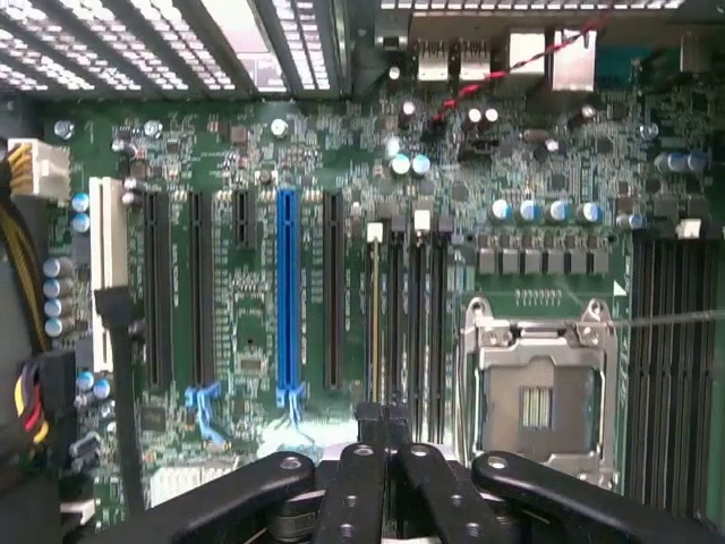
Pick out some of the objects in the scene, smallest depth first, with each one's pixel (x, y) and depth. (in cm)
- red cable: [600, 19]; 17.0 cm
- white power connector: [50, 164]; 18.9 cm
- black cable: [114, 306]; 18.9 cm
- green motherboard: [291, 266]; 20.0 cm
- black cable: [36, 347]; 20.5 cm

